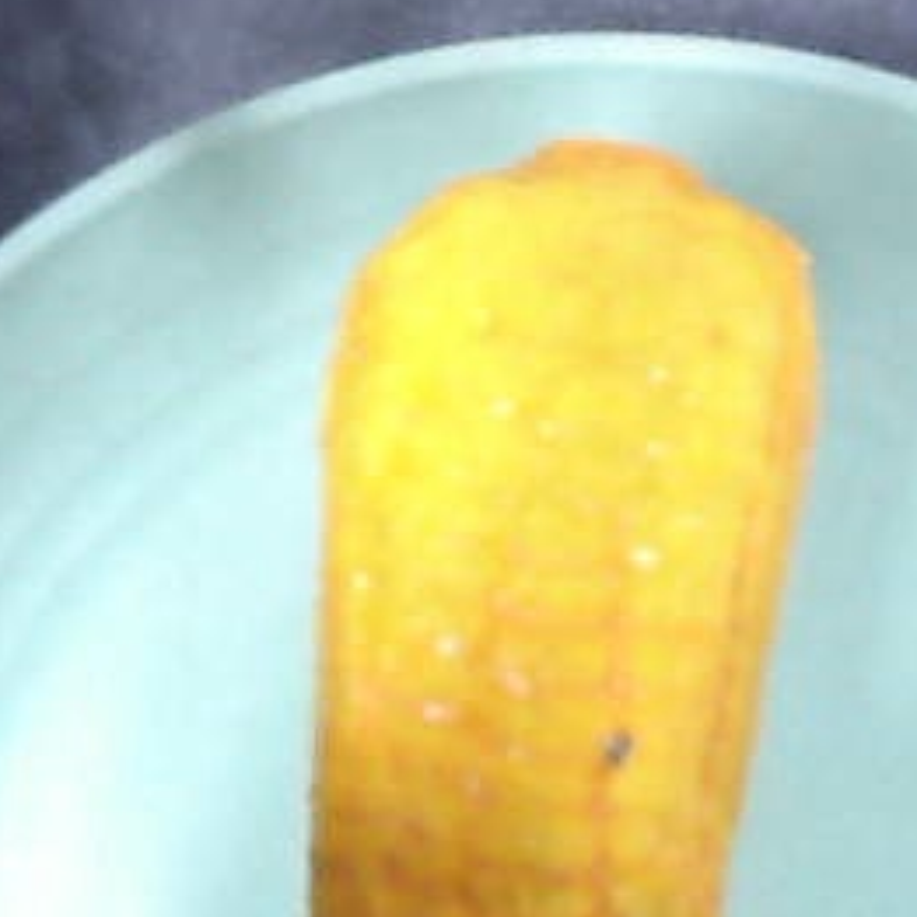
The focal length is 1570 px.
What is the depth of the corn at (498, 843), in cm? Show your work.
Actual size ≈ 2.9 cm
Edge pixels: (312, 835), (728, 853)
Size in pixels = √((728 − 312)² + (853 − 835)²) = 416 px
Distance from the camera = focal length × actual size ÷ size in pixels = 1570 × 2.9 ÷ 416 = 10.9 cm
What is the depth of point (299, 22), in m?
0.197
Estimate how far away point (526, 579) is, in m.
0.100
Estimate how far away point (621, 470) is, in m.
0.101
